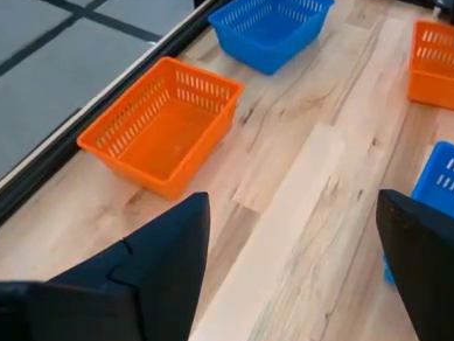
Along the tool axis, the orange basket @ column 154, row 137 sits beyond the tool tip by 326 mm.
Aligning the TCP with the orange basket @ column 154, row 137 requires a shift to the left.
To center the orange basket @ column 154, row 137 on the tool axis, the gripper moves 134 mm to the left and 91 mm down.
